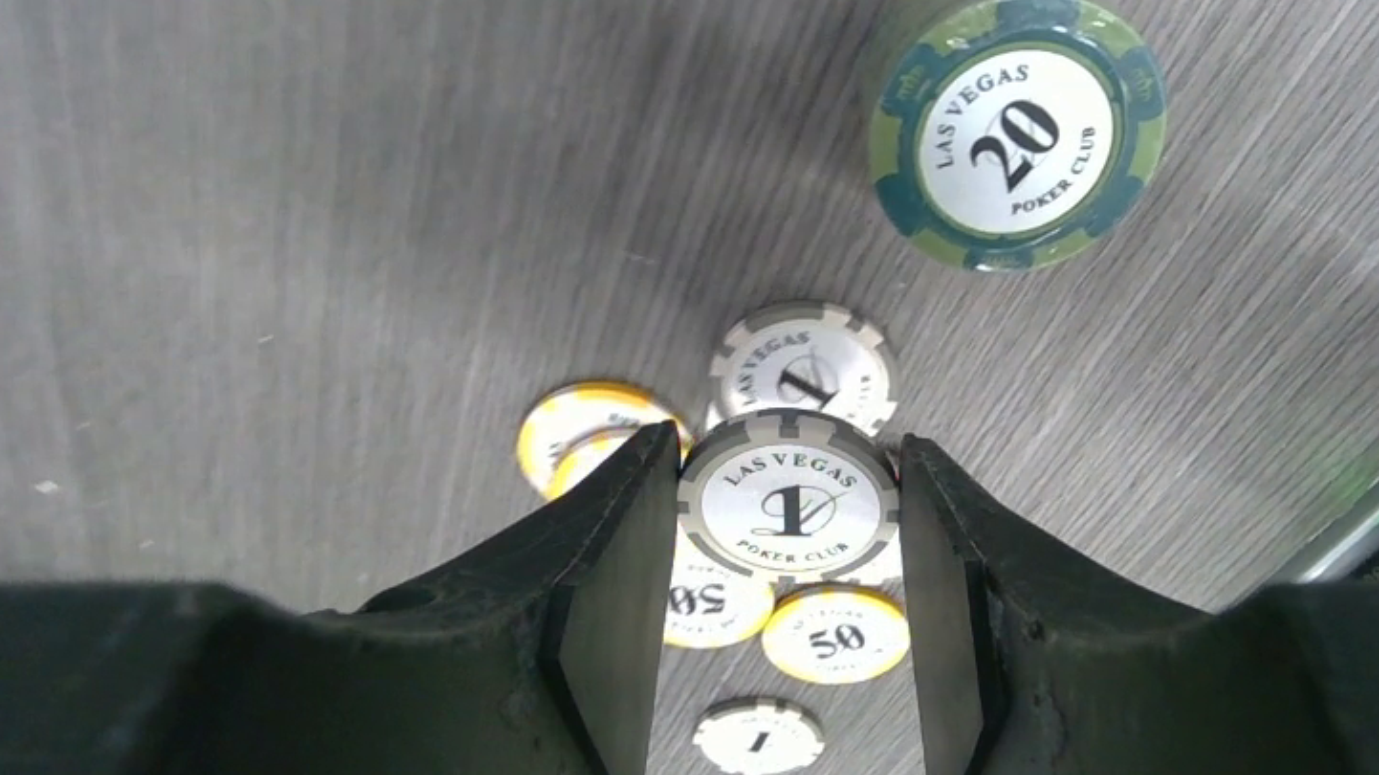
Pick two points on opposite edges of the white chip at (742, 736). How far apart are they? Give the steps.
Real span ≈ 3.9 cm
Endpoints: (695, 736), (821, 736)
Apparent span = 821 - 695 = 126 px
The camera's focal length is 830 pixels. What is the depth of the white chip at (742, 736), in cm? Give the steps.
Distance = focal length * real span / apparent span = 830 * 3.9 / 126 = 25.7 cm
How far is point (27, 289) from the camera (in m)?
0.164
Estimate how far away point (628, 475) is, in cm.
11.8
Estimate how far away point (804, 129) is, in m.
0.145
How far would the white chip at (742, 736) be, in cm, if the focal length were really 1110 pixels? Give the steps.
Distance = focal length * real span / apparent span = 1110 * 3.9 / 126 = 34.4 cm
